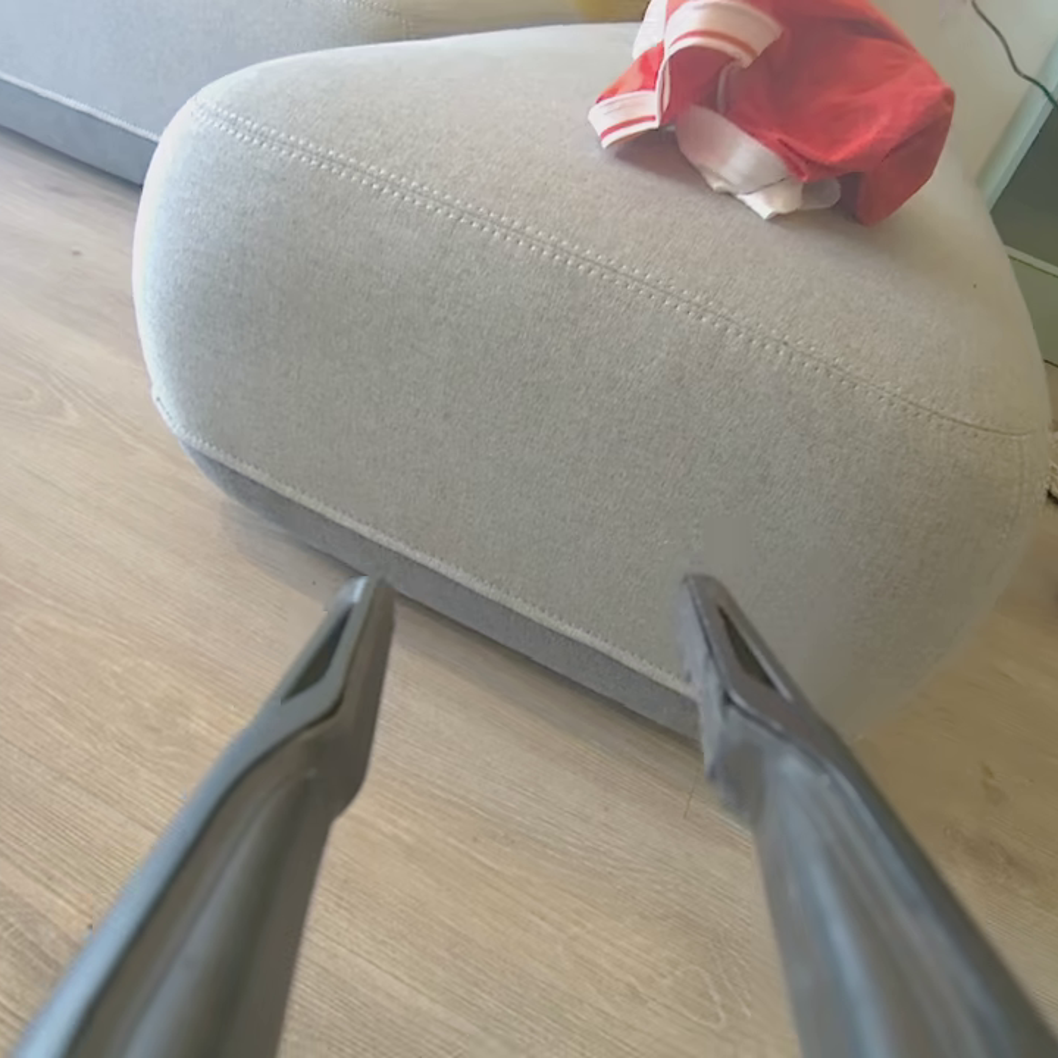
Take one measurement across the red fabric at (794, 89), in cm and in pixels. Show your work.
True size ≈ 15.5 cm
Edge pixels: (653, 47), (946, 135)
Apparent size = √((946 − 653)² + (135 − 47)²) = 306 px
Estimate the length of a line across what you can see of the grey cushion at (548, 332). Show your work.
True size ≈ 52.4 cm
Edge pixels: (152, 165), (1026, 533)
Apparent size = √((1026 − 152)² + (533 − 165)²) = 948 px
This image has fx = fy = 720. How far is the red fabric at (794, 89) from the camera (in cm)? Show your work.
Distance from the camera = focal length × true size / apparent size = 720 × 15.5 / 306 = 36.5 cm
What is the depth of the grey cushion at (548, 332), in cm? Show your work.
Distance from the camera = focal length × true size / apparent size = 720 × 52.4 / 948 = 39.8 cm
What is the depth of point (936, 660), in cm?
40.8
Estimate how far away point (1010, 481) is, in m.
0.351
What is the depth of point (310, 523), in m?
0.517
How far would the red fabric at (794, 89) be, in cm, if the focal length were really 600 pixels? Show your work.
Distance from the camera = focal length × true size / apparent size = 600 × 15.5 / 306 = 30.4 cm
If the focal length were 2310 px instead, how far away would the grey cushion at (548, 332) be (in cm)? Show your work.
Distance from the camera = focal length × true size / apparent size = 2310 × 52.4 / 948 = 127.7 cm
